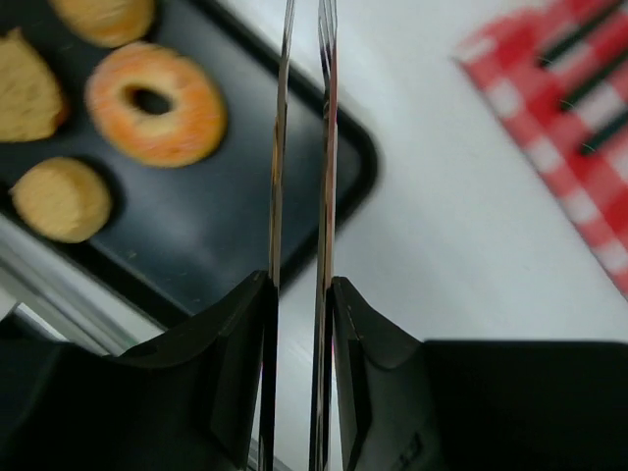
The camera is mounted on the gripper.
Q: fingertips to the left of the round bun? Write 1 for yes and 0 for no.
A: 0
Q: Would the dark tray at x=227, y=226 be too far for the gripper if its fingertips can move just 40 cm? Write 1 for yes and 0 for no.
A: 0
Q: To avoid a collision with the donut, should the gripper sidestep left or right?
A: Right.
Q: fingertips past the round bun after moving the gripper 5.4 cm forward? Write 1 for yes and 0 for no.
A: 0
